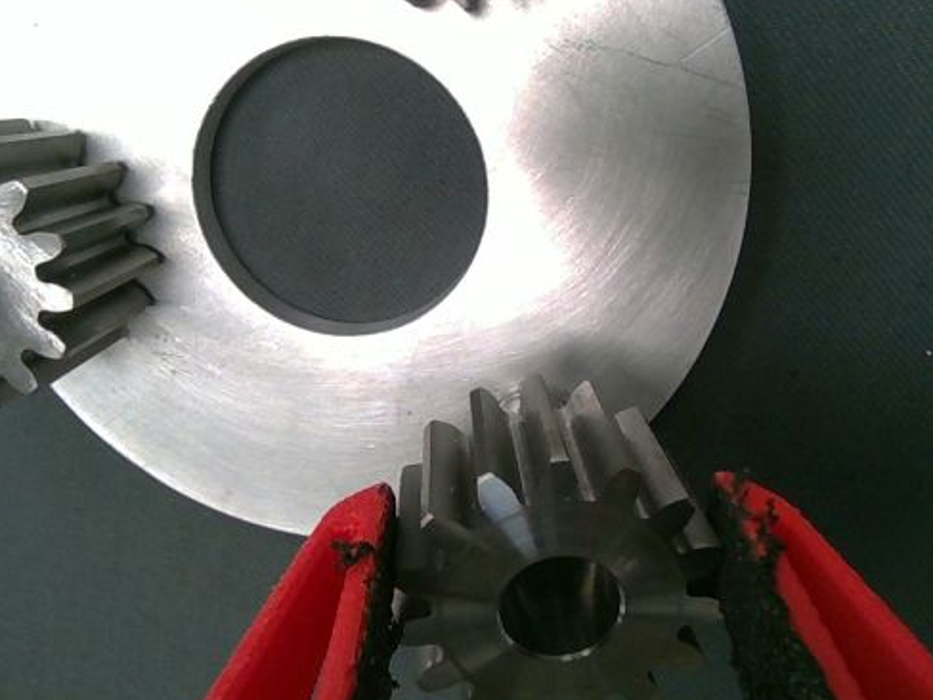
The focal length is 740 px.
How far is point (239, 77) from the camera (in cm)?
12.3
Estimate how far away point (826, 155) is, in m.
0.127
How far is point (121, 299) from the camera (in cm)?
12.2
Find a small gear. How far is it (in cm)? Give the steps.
Position in the image: (555, 544)
Opposite edges: (398, 555), (717, 555)
Apparent span = 717 − 398 = 319 px
Real span ≈ 3.7 cm
Depth = focal length × real span / apparent span = 740 × 3.7 / 319 = 8.6 cm
